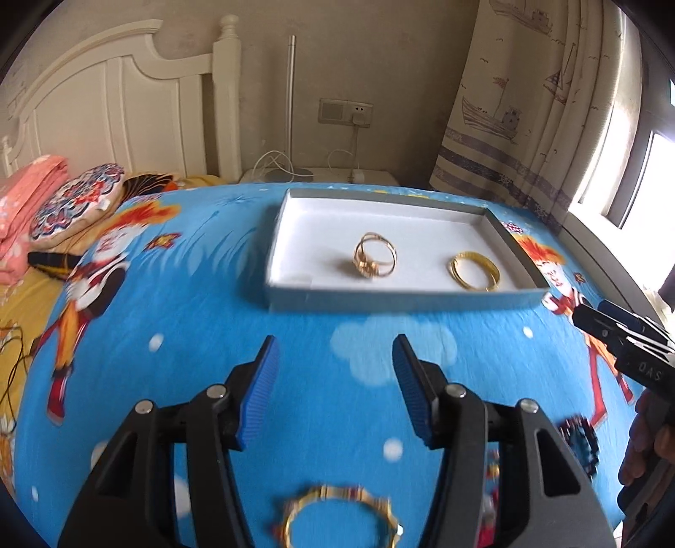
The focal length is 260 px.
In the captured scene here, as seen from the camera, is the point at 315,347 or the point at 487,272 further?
the point at 487,272

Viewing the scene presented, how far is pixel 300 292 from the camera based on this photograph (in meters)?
0.188

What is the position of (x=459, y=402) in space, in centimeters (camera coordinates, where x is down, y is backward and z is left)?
(3.8, -6.6, -3.8)

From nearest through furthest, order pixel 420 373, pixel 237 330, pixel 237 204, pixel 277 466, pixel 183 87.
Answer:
pixel 420 373 → pixel 277 466 → pixel 237 330 → pixel 237 204 → pixel 183 87

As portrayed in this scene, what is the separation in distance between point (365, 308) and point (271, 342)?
0.110 metres

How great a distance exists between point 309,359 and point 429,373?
0.359ft

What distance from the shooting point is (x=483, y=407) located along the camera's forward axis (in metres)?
0.062

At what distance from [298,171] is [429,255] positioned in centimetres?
61.6

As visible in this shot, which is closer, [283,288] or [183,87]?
[283,288]

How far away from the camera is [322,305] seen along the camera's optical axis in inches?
7.87

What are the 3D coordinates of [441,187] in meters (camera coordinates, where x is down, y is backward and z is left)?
(-0.246, -0.638, -0.287)

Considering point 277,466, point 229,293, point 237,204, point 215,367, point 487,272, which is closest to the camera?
point 277,466

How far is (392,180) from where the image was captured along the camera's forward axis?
81.4 centimetres

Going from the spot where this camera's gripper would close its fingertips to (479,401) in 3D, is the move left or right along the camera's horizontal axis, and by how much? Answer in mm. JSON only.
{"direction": "right", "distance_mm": 45}

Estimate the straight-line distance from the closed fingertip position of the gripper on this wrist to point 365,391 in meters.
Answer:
0.057

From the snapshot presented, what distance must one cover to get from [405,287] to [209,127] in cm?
80.9

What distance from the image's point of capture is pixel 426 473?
12.1 cm

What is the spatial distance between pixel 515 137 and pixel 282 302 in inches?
27.63

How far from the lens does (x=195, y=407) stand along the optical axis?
0.208 feet

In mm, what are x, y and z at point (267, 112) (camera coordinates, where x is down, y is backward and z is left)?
(-532, -694, 220)

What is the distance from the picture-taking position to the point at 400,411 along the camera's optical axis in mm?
153

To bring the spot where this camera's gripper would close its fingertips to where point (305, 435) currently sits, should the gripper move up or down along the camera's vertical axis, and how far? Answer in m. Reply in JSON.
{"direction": "down", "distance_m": 0.062}

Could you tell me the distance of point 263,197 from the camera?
0.332m

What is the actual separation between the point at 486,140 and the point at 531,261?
1.467 feet

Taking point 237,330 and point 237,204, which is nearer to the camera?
point 237,330

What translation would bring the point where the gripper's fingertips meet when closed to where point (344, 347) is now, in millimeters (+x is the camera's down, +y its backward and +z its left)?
(17, -57, -7)

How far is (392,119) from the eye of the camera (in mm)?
754
